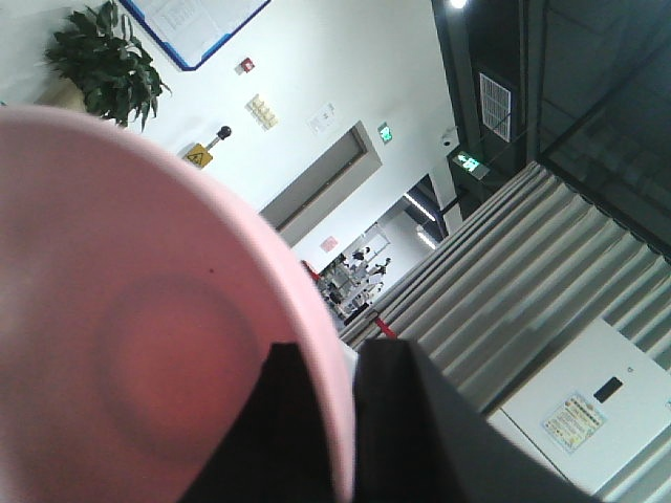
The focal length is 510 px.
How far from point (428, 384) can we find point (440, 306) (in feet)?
13.071

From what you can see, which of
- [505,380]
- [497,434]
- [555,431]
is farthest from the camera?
[505,380]

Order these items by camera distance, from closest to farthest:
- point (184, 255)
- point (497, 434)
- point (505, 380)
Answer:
1. point (497, 434)
2. point (184, 255)
3. point (505, 380)

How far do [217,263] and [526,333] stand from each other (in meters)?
3.843

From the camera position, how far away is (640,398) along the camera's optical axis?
2594 millimetres

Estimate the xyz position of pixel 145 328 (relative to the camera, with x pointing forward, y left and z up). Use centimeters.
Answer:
(15.0, 5.4, -2.6)

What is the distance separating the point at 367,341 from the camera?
0.114 meters

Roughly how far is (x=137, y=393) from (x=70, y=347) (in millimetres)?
23

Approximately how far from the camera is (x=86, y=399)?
0.149 meters

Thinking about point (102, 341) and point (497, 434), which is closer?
point (497, 434)

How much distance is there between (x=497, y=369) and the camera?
12.004ft

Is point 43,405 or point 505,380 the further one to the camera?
point 505,380

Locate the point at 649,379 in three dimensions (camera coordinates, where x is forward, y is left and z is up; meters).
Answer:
(2.606, -1.588, -0.703)

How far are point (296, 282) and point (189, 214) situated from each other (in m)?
0.045

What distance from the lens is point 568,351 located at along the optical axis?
2.820 m

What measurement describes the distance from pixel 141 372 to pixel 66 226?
4.6cm

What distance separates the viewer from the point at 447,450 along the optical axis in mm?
74

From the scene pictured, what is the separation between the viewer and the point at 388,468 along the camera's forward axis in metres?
0.080

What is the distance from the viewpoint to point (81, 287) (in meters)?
0.149

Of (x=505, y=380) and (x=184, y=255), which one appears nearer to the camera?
(x=184, y=255)

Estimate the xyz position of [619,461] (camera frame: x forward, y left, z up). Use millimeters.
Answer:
(2532, -1396, -1081)

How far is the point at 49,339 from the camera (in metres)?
0.149

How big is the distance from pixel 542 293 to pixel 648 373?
113.1 cm
